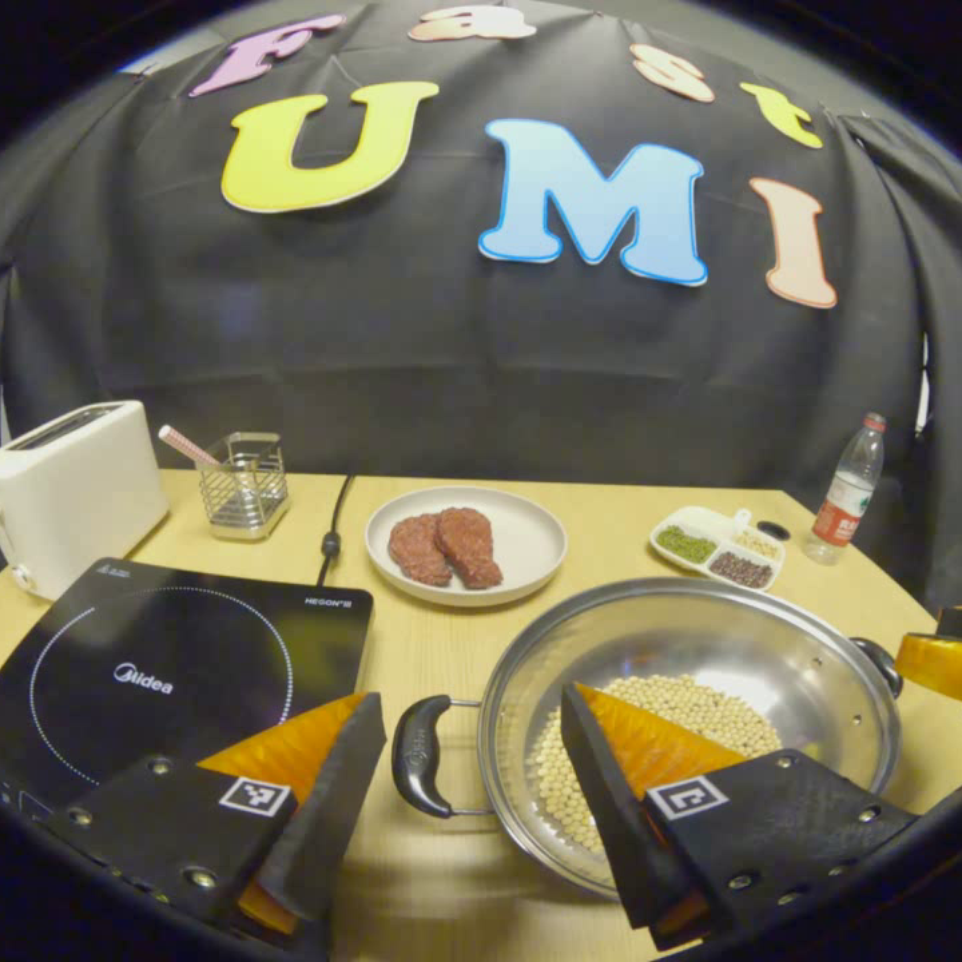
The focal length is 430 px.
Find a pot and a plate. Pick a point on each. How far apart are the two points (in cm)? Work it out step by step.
Pot: pixel (716, 632), depth ≈ 28.2 cm
Plate: pixel (532, 543), depth ≈ 48.3 cm
Difference in the image plane ≈ 13.8 cm
Depth difference = 48.3 - 28.2 = 20.1 cm
Distance = sqrt(difference in the image plane^2 + depth difference^2) = sqrt(13.8^2 + 20.1^2) = 24.4 cm
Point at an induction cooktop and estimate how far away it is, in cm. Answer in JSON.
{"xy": [170, 659], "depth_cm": 21.3}
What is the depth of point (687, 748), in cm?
9.1
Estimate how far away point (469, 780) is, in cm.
21.8
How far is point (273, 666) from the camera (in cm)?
23.0
